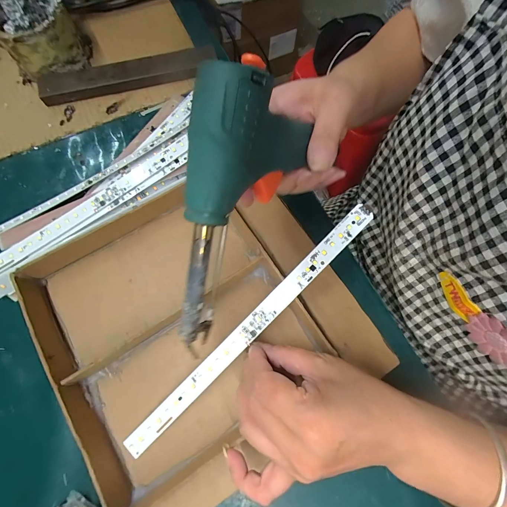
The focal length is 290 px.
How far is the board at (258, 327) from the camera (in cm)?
24.4
